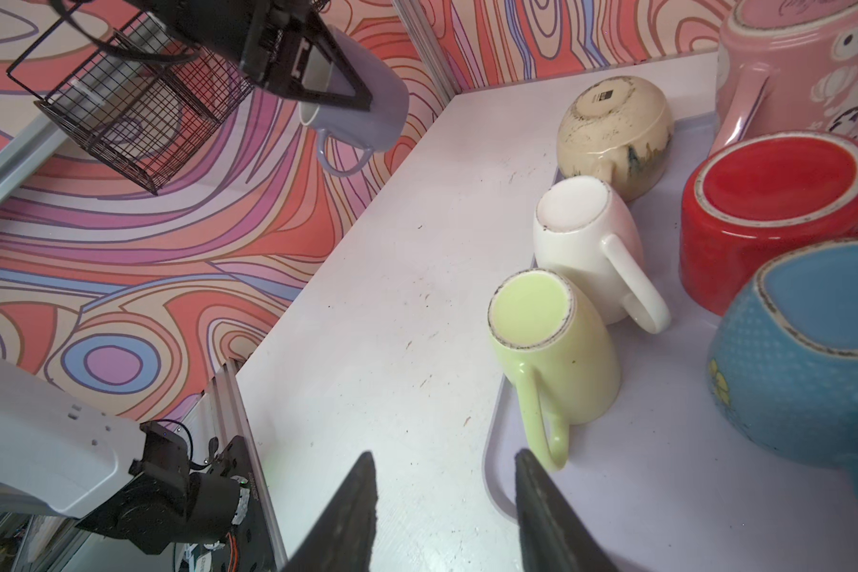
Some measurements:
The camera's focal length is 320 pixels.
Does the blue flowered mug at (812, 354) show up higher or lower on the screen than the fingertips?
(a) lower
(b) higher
(b)

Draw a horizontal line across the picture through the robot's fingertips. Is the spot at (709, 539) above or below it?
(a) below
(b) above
(a)

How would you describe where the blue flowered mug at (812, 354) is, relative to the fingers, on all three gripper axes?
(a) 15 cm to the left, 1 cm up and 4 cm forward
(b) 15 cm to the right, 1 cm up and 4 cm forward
(b)

